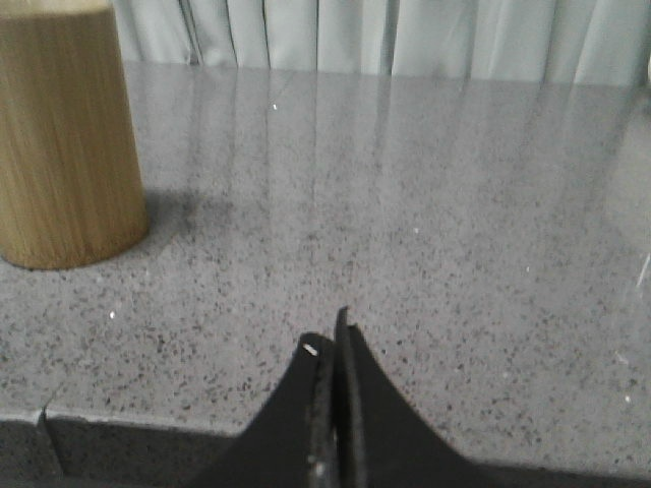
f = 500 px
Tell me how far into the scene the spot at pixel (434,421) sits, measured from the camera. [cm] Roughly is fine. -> 19 cm.
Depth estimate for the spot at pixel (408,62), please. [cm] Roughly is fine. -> 72 cm.
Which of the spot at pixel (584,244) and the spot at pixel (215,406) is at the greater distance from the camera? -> The spot at pixel (584,244).
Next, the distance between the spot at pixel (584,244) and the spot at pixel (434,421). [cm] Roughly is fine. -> 18 cm.
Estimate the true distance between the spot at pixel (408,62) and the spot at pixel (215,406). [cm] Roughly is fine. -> 64 cm.
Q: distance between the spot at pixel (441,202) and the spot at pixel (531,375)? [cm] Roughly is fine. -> 17 cm.
